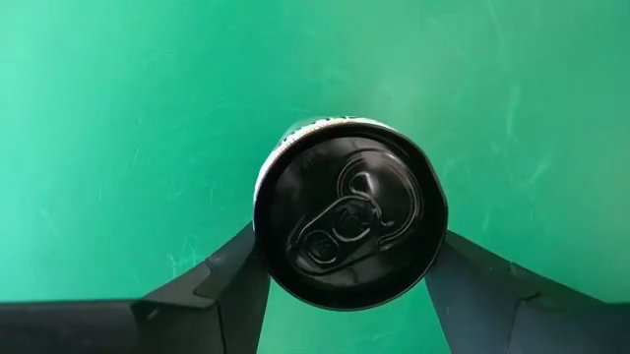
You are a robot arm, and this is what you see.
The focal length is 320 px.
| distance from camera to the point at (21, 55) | 21.7 cm. |
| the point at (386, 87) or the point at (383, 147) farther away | The point at (386, 87). |
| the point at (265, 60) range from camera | 22.5 cm. |
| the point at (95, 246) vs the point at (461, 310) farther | The point at (95, 246). |
